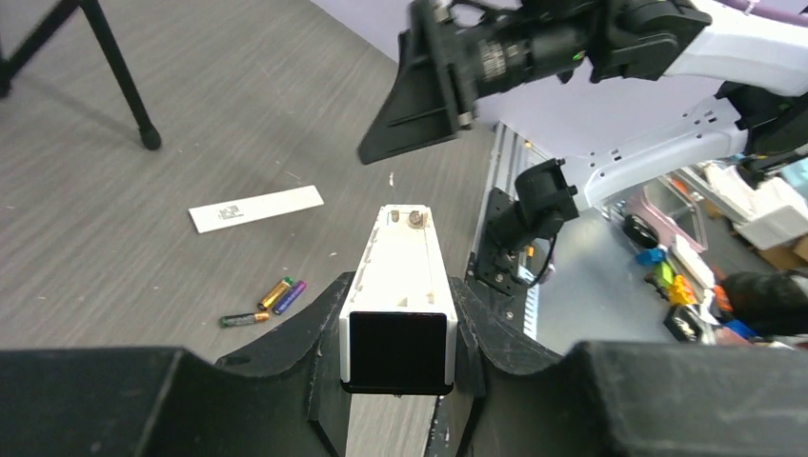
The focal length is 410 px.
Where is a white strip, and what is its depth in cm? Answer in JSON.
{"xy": [217, 216], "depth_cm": 43.4}
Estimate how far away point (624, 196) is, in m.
0.906
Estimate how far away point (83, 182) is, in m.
0.387
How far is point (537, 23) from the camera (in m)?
0.324
